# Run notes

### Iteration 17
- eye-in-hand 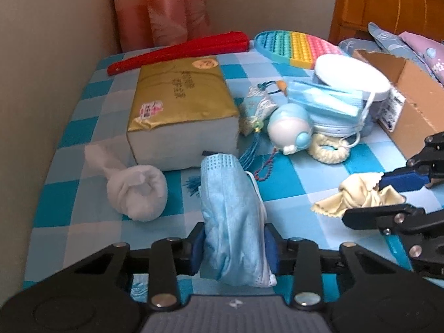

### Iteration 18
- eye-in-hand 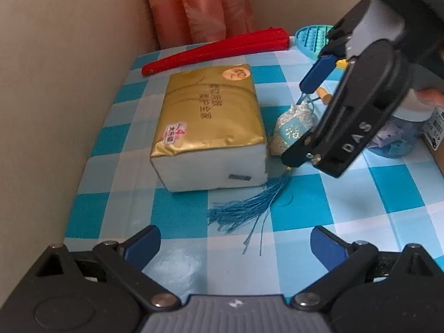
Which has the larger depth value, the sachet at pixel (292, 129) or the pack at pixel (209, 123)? sachet
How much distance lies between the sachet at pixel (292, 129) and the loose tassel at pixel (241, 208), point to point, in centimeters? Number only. 9.9
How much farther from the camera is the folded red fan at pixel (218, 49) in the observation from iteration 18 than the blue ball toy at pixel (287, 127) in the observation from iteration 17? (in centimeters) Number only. 17.1
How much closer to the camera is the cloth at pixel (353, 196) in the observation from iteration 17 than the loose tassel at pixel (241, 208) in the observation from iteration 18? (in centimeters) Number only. 6.1
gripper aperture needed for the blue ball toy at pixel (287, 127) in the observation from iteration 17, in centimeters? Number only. 4.5
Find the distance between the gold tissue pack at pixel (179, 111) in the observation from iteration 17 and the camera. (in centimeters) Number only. 19.6
